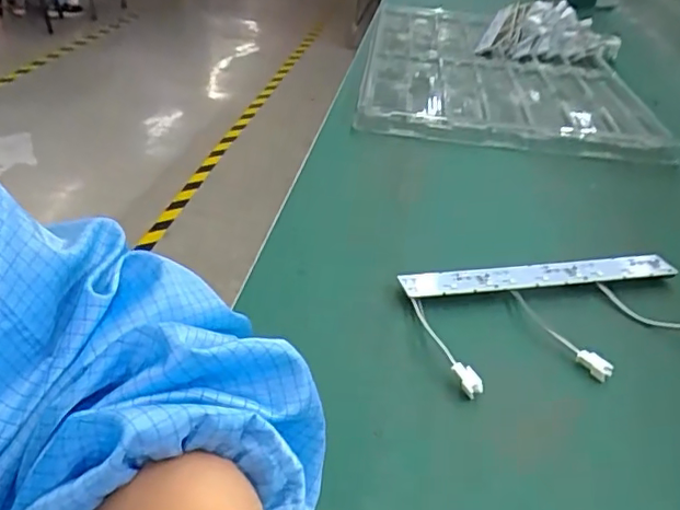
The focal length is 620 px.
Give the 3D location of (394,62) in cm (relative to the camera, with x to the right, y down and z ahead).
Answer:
(7.3, -25.8, 84.4)

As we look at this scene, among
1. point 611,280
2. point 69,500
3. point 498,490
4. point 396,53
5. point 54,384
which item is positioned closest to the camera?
point 69,500

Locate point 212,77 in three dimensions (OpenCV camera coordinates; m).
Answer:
(-0.580, -0.811, 2.823)

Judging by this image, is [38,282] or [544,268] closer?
[38,282]

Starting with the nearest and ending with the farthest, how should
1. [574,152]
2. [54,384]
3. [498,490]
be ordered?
[54,384] → [498,490] → [574,152]

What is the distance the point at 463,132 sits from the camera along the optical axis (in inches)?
24.70

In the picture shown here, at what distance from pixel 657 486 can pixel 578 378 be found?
0.223 feet

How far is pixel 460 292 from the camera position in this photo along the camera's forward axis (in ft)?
1.320

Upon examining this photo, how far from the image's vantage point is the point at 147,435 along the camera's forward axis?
0.183 m

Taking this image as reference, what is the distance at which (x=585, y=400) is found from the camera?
0.345 metres

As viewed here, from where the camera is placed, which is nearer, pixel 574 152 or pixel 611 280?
pixel 611 280

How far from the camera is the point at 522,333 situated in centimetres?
37.1

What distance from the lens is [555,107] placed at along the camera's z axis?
763mm

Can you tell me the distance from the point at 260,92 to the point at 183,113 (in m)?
0.346

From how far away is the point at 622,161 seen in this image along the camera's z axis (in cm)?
61.9

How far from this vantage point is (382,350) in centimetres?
36.6

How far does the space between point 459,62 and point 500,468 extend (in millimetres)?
663

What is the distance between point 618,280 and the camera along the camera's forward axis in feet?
1.398

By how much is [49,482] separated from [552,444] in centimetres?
23.5

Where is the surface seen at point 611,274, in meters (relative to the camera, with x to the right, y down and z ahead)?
(0.187, 0.013, 0.434)

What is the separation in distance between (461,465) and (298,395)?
4.22 inches

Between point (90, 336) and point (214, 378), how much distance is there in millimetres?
49

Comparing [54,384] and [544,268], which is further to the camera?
[544,268]
